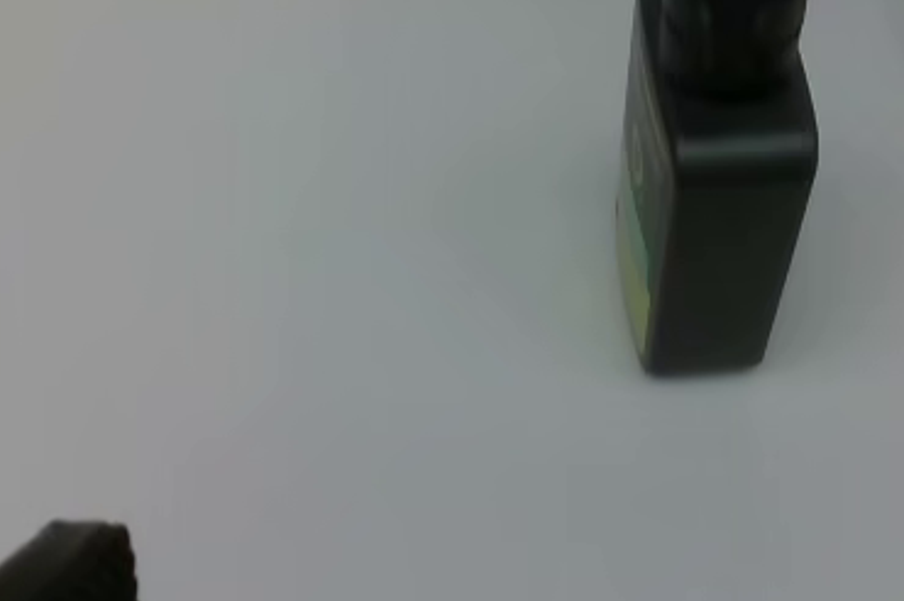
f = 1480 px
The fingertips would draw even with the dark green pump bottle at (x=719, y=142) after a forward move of 0.21 metres.
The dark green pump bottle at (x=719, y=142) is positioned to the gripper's right.
